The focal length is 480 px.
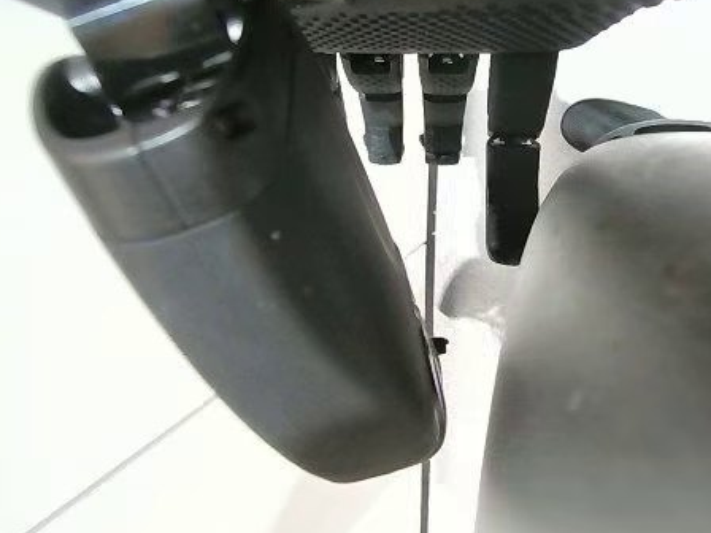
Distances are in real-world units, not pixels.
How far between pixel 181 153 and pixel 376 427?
53 mm

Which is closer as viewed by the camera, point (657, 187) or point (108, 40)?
point (108, 40)

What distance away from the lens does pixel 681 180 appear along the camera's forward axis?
0.286 ft

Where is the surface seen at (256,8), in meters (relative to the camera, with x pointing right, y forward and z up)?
(-0.011, 0.052, 0.028)

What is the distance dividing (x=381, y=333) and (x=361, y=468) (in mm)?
30

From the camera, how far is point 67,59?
5.6 centimetres

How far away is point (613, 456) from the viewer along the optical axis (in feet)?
0.19

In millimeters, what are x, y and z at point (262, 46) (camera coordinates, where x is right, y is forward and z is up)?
(-10, 53, 24)

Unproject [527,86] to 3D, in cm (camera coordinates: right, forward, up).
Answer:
(4.9, 13.2, 5.2)

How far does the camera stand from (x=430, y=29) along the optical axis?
0.246 feet

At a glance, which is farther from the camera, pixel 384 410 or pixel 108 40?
pixel 384 410

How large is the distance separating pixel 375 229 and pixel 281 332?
21 mm

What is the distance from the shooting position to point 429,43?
83 millimetres

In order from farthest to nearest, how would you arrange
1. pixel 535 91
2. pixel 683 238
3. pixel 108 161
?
pixel 535 91, pixel 683 238, pixel 108 161

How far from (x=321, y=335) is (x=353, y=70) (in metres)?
0.10

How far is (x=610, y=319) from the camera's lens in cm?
7.0

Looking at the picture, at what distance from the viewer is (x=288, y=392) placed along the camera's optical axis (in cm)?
7.2

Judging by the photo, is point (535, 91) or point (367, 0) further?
point (535, 91)

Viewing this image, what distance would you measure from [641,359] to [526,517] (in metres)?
0.03

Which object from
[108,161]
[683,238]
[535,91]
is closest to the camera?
[108,161]

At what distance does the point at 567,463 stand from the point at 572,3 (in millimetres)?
64

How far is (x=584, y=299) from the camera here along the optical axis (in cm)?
7.6

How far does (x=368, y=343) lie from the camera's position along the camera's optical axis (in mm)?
73
